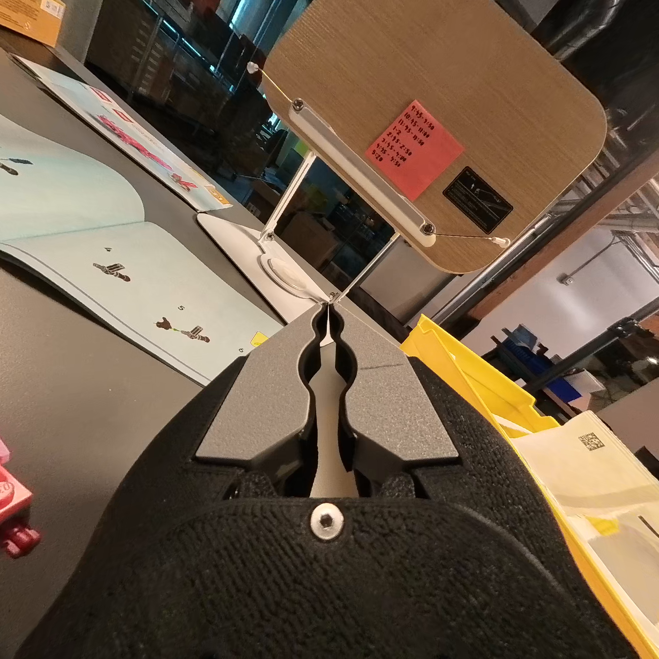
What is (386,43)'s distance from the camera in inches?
11.87

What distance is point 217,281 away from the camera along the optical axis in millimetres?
262

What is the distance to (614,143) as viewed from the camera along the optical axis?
2.267 meters

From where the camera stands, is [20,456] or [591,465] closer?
[20,456]

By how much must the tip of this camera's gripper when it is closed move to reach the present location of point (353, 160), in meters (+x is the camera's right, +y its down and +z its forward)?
(0.025, -0.166, 0.142)

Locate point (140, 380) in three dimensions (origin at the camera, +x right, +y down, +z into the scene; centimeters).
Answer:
(-10.0, 2.7, 14.7)

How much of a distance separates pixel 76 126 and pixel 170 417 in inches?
13.85

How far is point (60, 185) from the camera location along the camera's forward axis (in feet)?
0.591

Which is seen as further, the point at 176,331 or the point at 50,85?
the point at 50,85

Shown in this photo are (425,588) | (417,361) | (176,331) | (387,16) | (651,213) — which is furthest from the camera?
(651,213)

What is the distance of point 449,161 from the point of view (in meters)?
0.305

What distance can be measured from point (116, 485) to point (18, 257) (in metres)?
0.127

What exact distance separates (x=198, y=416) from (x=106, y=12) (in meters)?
4.160

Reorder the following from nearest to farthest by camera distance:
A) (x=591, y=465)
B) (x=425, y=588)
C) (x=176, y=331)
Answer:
(x=425, y=588) < (x=176, y=331) < (x=591, y=465)

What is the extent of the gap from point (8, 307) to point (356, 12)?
16.42 inches

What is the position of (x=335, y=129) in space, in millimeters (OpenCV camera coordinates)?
(7, -224, 309)

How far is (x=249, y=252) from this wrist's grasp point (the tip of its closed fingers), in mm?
246

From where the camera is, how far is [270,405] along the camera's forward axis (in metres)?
0.078

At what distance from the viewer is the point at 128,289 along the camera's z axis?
0.592ft

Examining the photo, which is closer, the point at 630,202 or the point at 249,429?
the point at 249,429

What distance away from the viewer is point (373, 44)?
30.2cm

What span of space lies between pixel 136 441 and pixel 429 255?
0.994ft

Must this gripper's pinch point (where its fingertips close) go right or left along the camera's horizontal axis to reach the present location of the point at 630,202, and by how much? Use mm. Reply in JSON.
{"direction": "right", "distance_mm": 2827}

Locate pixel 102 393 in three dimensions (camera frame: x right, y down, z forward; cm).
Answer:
(-10.7, 3.0, 13.0)

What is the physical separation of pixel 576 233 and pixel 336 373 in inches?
119.06

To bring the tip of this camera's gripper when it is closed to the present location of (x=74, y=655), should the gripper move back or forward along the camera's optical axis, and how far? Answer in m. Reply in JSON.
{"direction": "back", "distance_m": 0.116}

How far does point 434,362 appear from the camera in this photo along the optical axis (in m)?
0.247
